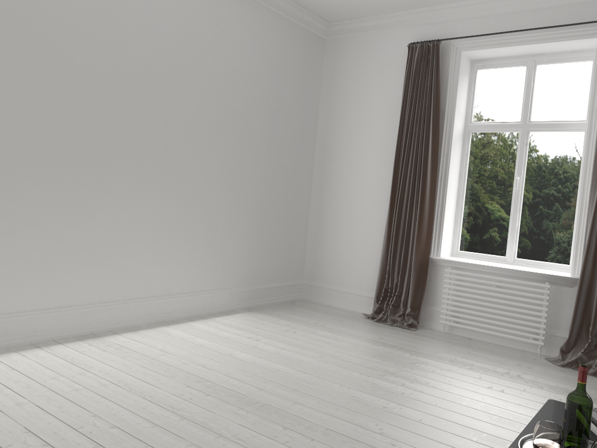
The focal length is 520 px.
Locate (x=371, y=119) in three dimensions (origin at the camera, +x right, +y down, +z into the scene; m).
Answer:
(0.75, -1.07, 5.33)

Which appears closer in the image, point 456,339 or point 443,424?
point 443,424

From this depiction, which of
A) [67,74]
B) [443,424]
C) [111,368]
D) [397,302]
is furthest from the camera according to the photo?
[397,302]

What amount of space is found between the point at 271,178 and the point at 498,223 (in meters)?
2.23

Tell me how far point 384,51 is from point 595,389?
11.7 feet

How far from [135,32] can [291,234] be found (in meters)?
2.58

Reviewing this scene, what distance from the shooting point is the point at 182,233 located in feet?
14.2

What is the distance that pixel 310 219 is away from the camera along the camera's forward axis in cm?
577

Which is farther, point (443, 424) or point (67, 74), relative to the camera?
point (67, 74)

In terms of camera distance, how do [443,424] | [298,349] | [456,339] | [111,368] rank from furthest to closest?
[456,339]
[298,349]
[111,368]
[443,424]

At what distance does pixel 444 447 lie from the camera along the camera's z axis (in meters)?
2.43

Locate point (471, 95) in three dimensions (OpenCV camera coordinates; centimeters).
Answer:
(169, -125, 505)

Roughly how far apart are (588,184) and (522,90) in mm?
1155

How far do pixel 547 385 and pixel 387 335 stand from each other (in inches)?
53.5

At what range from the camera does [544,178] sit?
4.67 m

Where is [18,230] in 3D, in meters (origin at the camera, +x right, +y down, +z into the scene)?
(-1.77, 0.04, 3.27)

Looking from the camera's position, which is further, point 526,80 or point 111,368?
point 526,80

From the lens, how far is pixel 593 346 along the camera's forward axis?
3967mm

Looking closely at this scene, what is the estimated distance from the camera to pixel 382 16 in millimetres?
5195

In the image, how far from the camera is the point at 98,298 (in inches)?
149

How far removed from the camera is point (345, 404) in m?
2.84

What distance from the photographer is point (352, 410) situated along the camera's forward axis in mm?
2755

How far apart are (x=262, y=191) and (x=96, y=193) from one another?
5.89 ft
